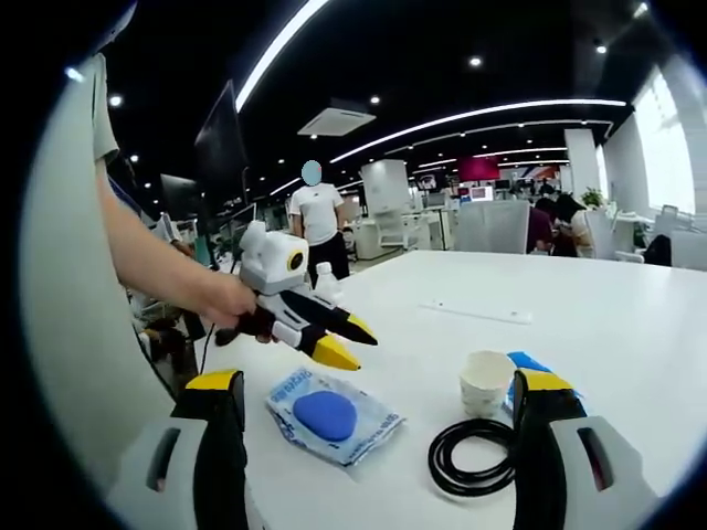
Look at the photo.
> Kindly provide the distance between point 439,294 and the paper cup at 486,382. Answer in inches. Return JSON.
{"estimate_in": 18.0}
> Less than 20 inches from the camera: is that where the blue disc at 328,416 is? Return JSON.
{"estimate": true}
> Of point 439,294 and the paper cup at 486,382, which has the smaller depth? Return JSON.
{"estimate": "paper cup at 486,382"}
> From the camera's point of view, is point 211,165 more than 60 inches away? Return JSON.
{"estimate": false}
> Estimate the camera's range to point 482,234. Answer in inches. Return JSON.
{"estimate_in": 44.3}
